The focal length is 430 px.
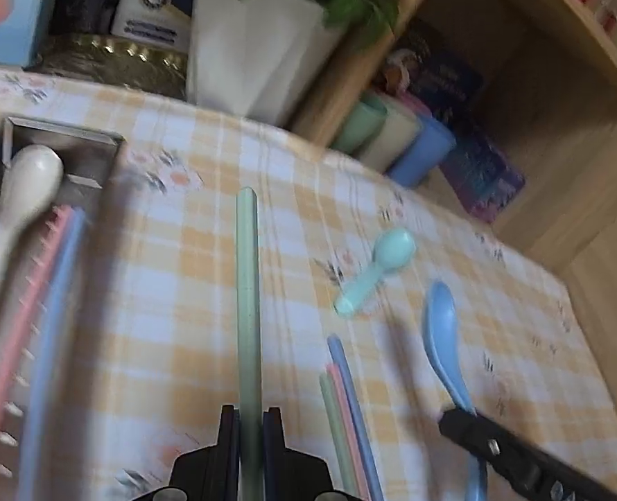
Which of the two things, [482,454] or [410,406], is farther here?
[410,406]

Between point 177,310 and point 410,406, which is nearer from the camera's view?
point 177,310

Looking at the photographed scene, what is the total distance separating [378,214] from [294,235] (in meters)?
0.145

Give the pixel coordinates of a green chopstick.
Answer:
[249, 292]

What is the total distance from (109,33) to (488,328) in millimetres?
681

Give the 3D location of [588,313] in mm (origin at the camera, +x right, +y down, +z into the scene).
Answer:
(503, 91, 637)

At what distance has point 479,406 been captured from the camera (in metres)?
0.338

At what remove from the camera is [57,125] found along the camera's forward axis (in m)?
0.255

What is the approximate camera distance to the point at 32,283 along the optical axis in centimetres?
20.6

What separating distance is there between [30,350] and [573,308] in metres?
0.797

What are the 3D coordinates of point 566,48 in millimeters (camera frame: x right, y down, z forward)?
(484, -385, 618)

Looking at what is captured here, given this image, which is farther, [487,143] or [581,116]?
[487,143]

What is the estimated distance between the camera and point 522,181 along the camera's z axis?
0.682 m

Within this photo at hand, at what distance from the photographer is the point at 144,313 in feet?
0.771

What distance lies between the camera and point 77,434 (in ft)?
0.546

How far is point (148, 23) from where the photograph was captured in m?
0.570

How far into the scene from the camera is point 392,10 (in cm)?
34.3

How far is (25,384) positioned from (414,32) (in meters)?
0.666
